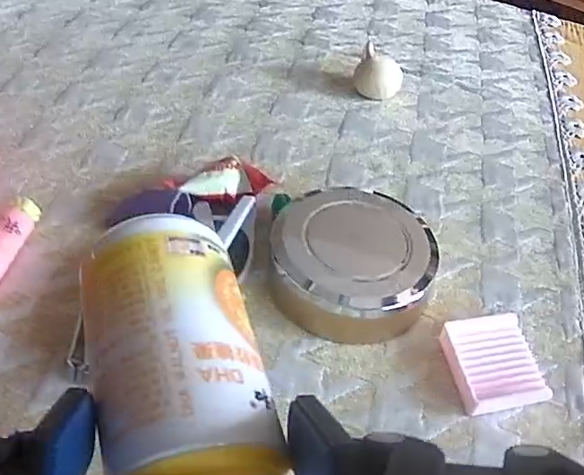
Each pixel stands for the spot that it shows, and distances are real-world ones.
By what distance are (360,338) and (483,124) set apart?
7.95 inches

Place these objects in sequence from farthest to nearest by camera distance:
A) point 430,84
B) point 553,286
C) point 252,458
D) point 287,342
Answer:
1. point 430,84
2. point 553,286
3. point 287,342
4. point 252,458

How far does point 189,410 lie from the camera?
125 millimetres

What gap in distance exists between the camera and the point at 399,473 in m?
0.086

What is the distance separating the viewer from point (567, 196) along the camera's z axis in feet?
1.227

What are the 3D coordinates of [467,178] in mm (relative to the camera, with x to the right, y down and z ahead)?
(101, -33, 373)

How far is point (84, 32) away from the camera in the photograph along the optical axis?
45.5 cm

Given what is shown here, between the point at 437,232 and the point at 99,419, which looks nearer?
the point at 99,419

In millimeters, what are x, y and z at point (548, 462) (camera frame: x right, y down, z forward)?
(37, 31, 86)

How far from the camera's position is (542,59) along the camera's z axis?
49.3 cm

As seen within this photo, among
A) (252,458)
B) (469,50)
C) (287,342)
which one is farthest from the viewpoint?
(469,50)

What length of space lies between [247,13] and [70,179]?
0.224m

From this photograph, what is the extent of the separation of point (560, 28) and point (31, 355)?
508 millimetres

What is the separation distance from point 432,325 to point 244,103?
187mm

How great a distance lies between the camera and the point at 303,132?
1.274 feet

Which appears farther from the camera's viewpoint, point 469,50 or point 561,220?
point 469,50

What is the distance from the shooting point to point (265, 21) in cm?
48.4

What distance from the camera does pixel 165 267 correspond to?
15.3cm

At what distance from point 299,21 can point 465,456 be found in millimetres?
351

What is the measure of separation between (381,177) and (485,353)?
124 millimetres

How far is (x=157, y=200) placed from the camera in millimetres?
308

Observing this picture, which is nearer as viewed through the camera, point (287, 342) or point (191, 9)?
point (287, 342)

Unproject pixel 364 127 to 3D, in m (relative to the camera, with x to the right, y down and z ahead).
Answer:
(0.044, -0.066, 0.397)
